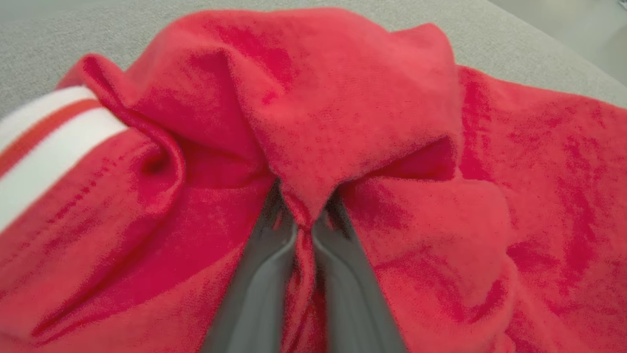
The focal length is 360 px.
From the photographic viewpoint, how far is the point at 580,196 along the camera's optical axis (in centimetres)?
16.8

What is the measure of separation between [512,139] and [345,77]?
0.112 metres

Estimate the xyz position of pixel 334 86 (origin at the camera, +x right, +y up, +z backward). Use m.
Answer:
(0.006, 0.024, -0.094)

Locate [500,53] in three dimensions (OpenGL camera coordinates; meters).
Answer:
(0.177, 0.117, -0.343)

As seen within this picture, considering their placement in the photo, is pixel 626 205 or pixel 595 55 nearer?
pixel 626 205

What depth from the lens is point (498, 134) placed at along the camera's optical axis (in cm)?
16.9

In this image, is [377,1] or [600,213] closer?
[600,213]

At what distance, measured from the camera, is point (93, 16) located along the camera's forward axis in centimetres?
24.1

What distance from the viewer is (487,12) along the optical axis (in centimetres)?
40.6

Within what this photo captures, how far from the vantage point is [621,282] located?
156mm

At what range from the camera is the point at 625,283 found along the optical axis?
0.510 feet

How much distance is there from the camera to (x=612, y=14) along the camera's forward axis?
1.638 m

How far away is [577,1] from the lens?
5.357 feet

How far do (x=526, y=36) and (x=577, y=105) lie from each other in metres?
0.263

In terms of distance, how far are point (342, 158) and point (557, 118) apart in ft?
0.465

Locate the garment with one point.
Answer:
(484, 207)
